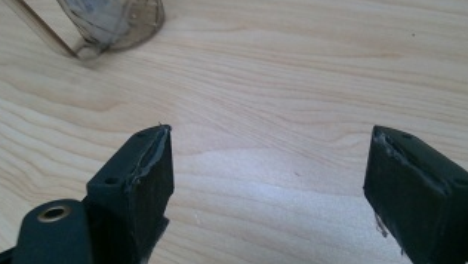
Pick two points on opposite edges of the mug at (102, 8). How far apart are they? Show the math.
True size ≈ 10.1 cm
Opposite edges: (12, 8), (162, 8)
Size in pixels = 162 − 12 = 150 px
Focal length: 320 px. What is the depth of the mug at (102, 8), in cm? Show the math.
Distance from the camera = focal length × true size ÷ size in pixels = 320 × 10.1 ÷ 150 = 21.5 cm
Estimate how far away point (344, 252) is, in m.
0.146
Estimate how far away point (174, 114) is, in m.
0.210
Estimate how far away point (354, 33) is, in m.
0.228
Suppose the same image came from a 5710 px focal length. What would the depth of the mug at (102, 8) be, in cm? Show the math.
Distance from the camera = focal length × true size ÷ size in pixels = 5710 × 10.1 ÷ 150 = 384.5 cm
